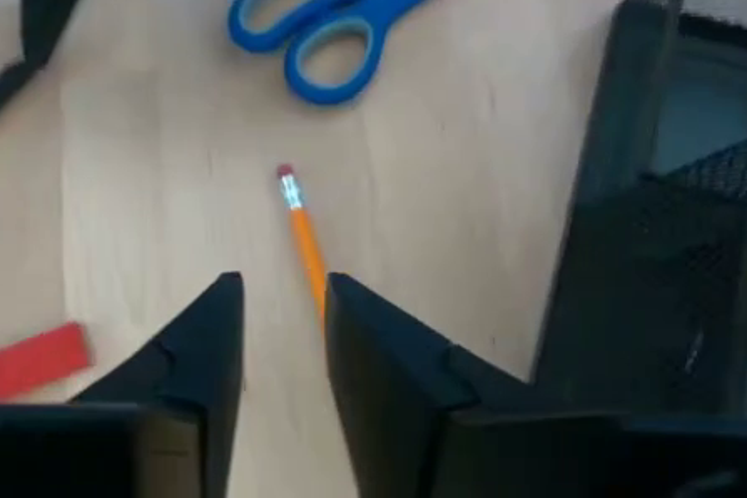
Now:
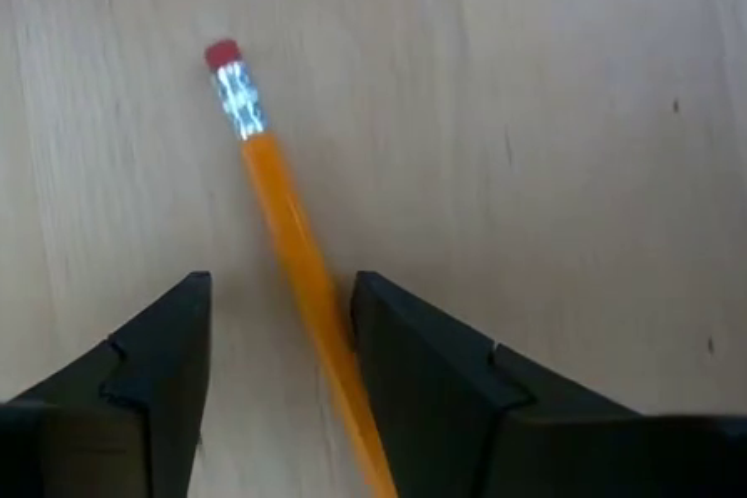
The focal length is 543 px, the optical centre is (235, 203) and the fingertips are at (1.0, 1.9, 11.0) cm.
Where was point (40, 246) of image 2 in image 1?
[170, 270]
